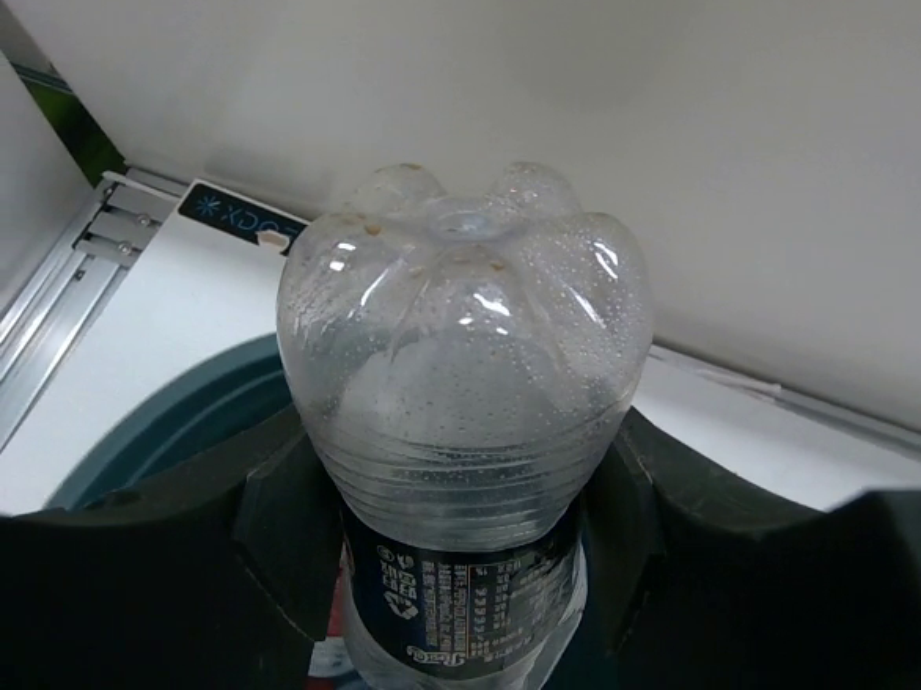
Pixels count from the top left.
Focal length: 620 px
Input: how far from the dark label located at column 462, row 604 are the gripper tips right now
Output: Around 0.054 m to the dark label located at column 462, row 604.
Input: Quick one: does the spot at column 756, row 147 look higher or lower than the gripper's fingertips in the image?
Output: In the image, the spot at column 756, row 147 appears higher than the gripper's fingertips.
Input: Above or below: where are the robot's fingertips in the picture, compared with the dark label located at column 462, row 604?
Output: In the picture, the robot's fingertips are above the dark label located at column 462, row 604.
